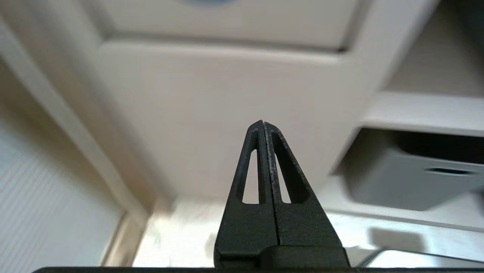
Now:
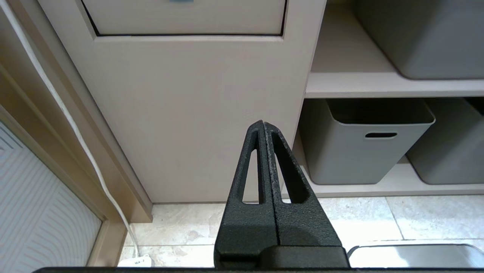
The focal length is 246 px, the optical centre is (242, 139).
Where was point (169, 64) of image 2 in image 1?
[192, 75]
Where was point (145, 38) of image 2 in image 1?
[163, 45]
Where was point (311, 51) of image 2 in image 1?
[379, 77]
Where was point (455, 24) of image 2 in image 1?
out of view
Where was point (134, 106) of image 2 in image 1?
[154, 113]
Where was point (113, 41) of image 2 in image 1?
[126, 46]
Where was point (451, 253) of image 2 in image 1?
out of view
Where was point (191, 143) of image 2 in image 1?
[215, 153]
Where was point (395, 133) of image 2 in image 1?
[468, 170]
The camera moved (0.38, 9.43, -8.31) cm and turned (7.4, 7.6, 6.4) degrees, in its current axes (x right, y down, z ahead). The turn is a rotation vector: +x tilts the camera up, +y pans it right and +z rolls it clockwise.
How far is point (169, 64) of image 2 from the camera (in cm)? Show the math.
In image 1: (192, 75)
Lens distortion: small
Without the rotation = (192, 75) rotated by (-7.4, -7.6, -6.4) degrees = (153, 114)
Parallax in y = 114 - 64 = 50 px
Pixels from centre = 114 - 139 = -25 px
Depth = (focal length · move down - pixels from centre · move ahead) / parallax = (246 · 9.43 - (-25) · (-8.31)) / 50 = (2319.78 - 207.75) / 50 = 2112.03 / 50 = 42.2 cm
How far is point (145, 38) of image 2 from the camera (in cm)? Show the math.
In image 1: (163, 45)
Lens distortion: small
Without the rotation = (163, 45) rotated by (-7.4, -7.6, -6.4) degrees = (120, 87)
Parallax in y = 87 - 38 = 49 px
Pixels from centre = 87 - 139 = -52 px
Depth = (focal length · move down - pixels from centre · move ahead) / parallax = (246 · 9.43 - (-52) · (-8.31)) / 49 = (2319.78 - 432.12) / 49 = 1887.66 / 49 = 38.5 cm
